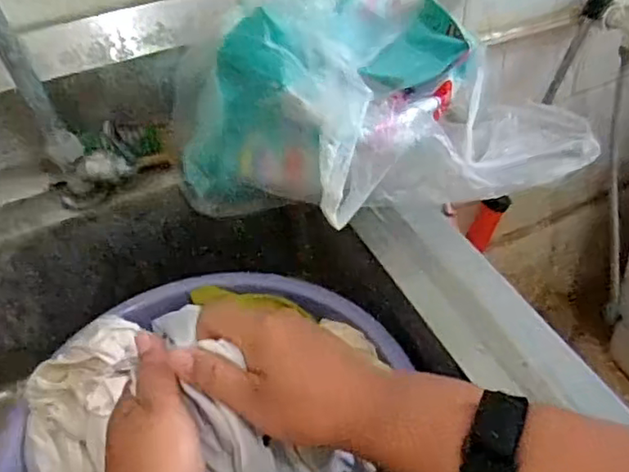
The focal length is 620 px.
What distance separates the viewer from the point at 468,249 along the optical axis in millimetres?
495

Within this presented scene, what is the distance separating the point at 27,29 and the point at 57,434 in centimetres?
35.2

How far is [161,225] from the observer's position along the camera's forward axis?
24.44 inches

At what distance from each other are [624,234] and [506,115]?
0.712 meters

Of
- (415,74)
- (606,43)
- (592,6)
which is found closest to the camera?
(415,74)

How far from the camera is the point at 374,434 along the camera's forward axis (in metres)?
0.324

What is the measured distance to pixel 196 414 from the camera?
1.189ft

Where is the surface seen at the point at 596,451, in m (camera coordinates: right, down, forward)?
(0.146, 0.111, 0.315)

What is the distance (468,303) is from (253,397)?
19.7 cm

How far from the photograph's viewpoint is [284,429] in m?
0.334

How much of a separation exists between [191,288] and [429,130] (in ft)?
0.835

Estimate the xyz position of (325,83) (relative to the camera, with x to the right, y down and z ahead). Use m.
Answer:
(0.008, -0.109, 0.441)

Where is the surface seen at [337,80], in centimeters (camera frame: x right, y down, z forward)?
(1.7, -11.2, 44.4)

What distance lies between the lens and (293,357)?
0.338 meters

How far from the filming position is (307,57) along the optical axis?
0.437 meters

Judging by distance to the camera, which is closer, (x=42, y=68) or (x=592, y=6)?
(x=42, y=68)

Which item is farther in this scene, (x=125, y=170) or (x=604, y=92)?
(x=604, y=92)

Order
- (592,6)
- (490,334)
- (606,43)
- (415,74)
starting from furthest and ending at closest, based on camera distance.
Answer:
(606,43), (592,6), (415,74), (490,334)

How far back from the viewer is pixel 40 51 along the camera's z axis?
1.848 feet

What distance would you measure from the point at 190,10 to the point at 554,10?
1.652 feet

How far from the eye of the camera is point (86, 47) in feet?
1.905

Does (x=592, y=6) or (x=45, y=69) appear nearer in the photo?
(x=45, y=69)

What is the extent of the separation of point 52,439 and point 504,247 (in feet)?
3.064
